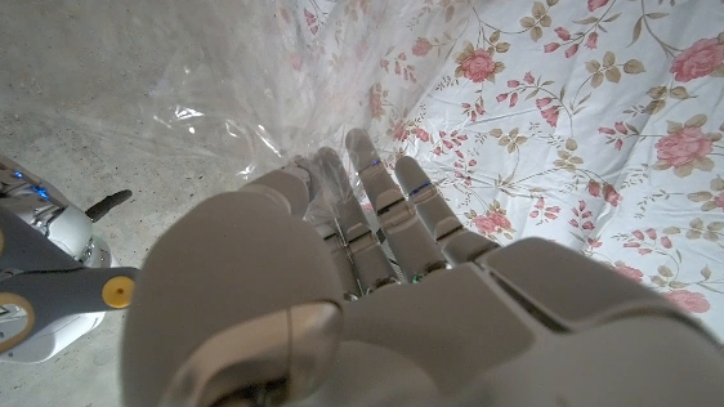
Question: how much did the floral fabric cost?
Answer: can't tell from the photo

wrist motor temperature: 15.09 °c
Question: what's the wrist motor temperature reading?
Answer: the wrist motor is reading 15.09 °c.

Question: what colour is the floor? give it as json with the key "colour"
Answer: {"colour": "grey"}

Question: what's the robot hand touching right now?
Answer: it's touching some clear, crinkly plastic.

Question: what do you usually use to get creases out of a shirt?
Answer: an iron

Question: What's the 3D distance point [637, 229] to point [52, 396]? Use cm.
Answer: Approximately 138.8 cm

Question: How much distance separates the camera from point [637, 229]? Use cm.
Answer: Approximately 57.9 cm

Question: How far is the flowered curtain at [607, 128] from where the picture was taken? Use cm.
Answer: Approximately 52.4 cm

